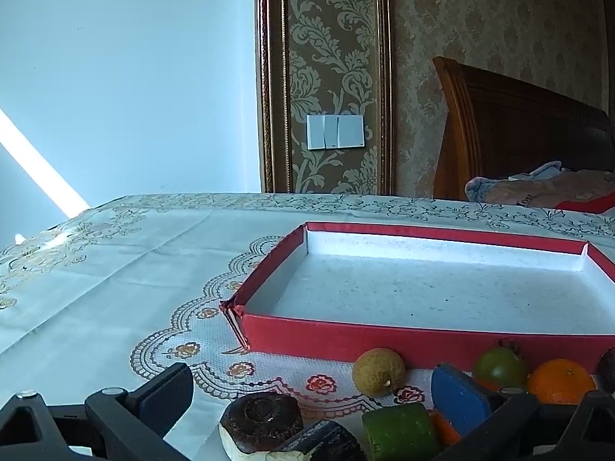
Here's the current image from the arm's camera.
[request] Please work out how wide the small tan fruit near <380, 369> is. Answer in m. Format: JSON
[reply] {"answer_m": 0.031}
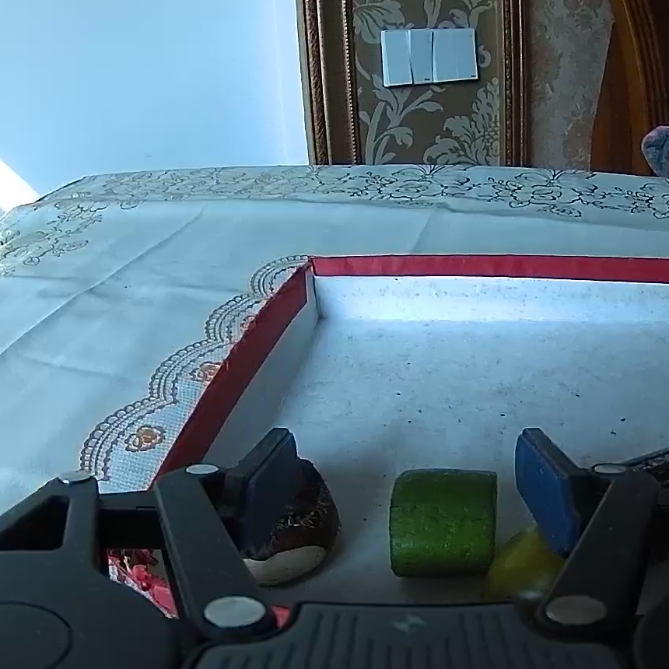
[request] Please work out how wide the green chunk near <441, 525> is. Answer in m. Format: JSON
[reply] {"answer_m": 0.029}
